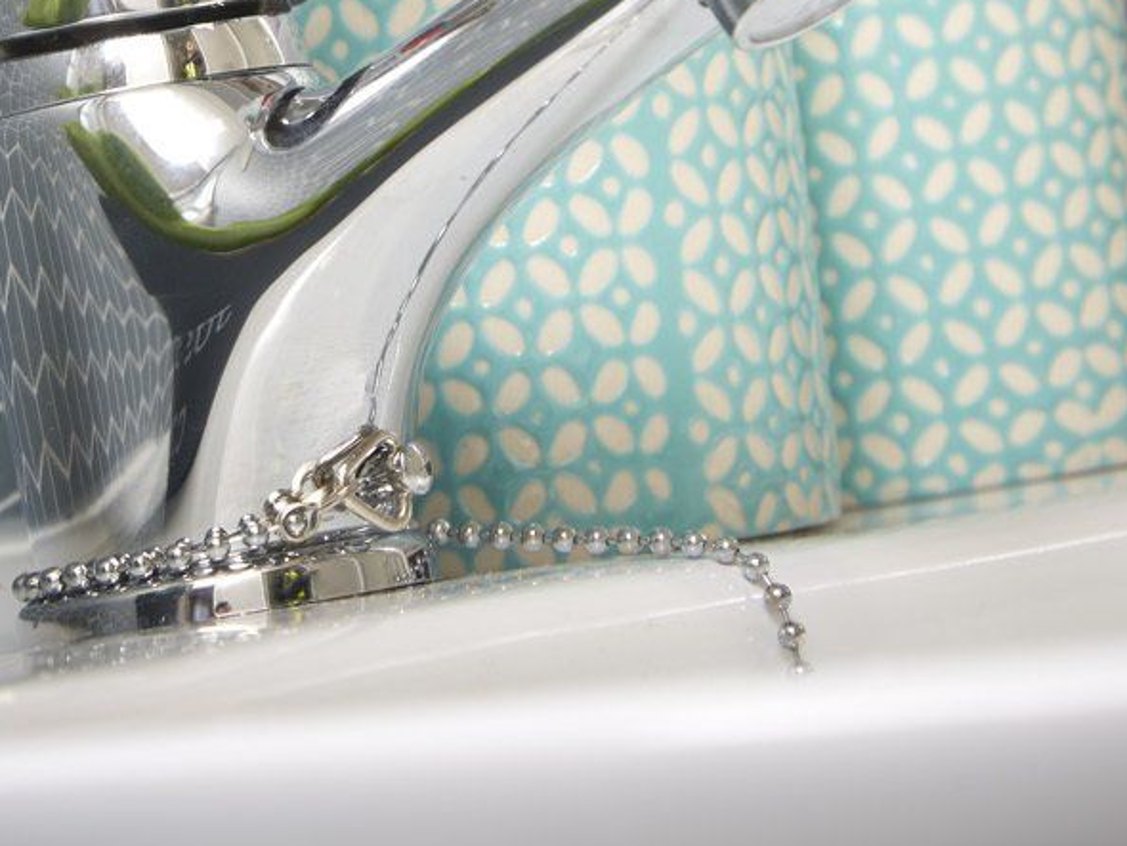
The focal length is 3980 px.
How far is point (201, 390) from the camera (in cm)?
47.2
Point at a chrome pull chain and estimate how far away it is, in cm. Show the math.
Location: (390, 507)
Endpoints: (23, 573), (770, 562)
Size in the image = √((770 - 23)² + (573 - 562)²) = 747 px
Actual size ≈ 8.8 cm
Depth = focal length × actual size / size in the image = 3980 × 8.8 / 747 = 46.9 cm
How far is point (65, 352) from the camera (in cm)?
48.1
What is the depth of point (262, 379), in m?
0.47
